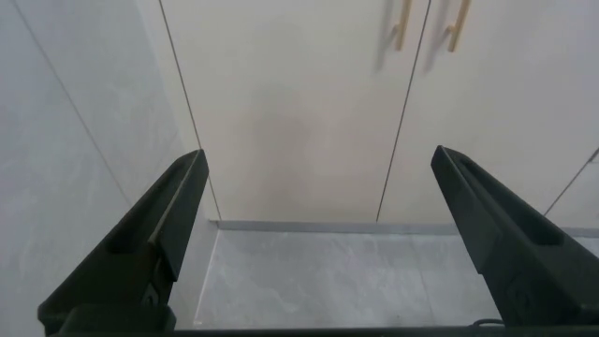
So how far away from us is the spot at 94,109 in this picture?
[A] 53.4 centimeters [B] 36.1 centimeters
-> [B] 36.1 centimeters
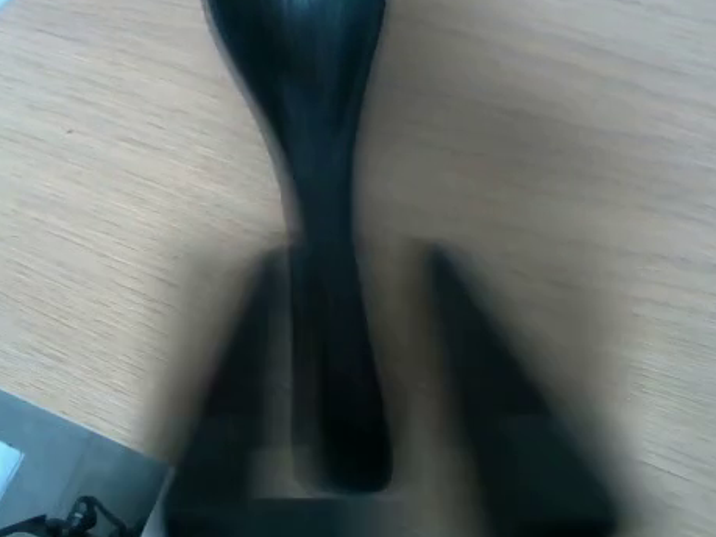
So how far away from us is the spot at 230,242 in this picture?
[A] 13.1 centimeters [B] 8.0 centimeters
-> [A] 13.1 centimeters
